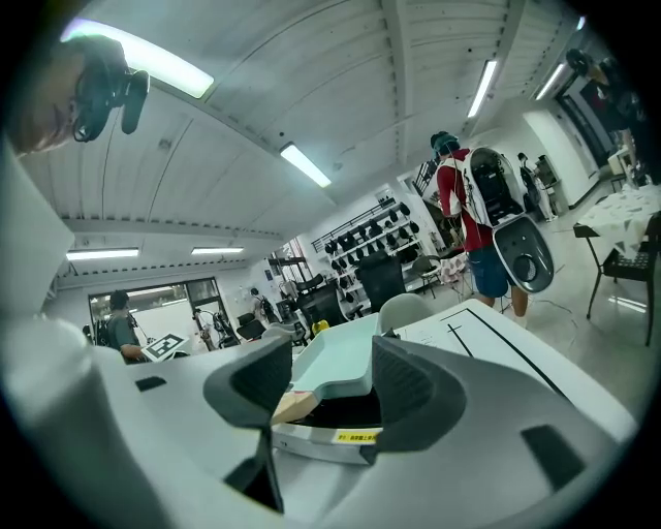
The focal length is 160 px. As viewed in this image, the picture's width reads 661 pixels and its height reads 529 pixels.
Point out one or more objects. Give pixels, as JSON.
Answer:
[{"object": "pan", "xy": [337, 372]}]

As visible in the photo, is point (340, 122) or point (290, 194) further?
point (290, 194)

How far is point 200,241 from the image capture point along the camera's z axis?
8.225 ft

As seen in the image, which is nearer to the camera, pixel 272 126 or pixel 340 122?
pixel 272 126

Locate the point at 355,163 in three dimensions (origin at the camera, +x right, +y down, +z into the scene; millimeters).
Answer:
(507, -1937, 2726)

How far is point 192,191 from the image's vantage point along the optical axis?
158.8 centimetres

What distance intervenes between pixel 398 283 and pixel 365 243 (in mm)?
1524

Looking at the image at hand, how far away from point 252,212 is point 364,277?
241.6cm

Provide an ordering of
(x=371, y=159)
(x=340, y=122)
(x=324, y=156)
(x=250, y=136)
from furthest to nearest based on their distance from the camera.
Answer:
1. (x=371, y=159)
2. (x=324, y=156)
3. (x=340, y=122)
4. (x=250, y=136)

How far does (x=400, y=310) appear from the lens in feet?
2.590

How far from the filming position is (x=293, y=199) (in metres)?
3.013

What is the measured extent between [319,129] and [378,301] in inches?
89.76

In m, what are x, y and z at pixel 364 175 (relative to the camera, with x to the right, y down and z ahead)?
(0.775, -1.990, 3.219)

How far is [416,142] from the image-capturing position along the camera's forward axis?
98.18 inches

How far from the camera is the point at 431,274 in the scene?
222.8 centimetres

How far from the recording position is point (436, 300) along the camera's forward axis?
208.8 centimetres

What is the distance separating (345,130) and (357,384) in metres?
2.660

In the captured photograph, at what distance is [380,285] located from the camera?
1663mm
